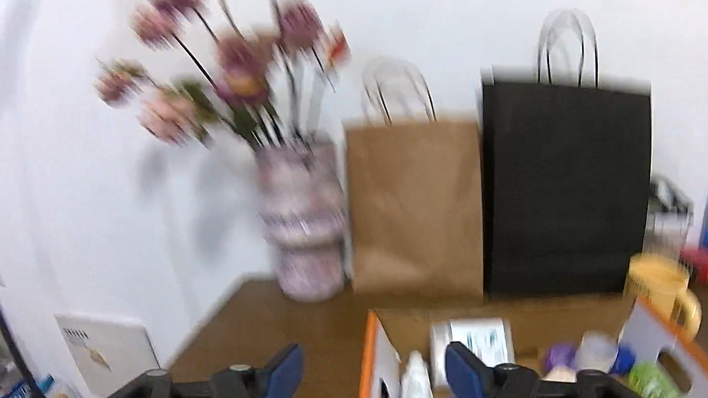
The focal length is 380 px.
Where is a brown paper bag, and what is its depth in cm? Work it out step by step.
Pixel: (415, 174)
Edge pixels: (412, 120), (418, 294)
Apparent span = √((418 - 412)² + (294 - 120)²) = 174 px
Actual span ≈ 26.8 cm
Depth = focal length × actual span / apparent span = 380 × 26.8 / 174 = 58.5 cm
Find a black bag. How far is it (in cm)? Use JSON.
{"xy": [565, 154], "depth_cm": 47.3}
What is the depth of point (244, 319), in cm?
55.2
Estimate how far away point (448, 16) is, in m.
0.512
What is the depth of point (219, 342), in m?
0.496
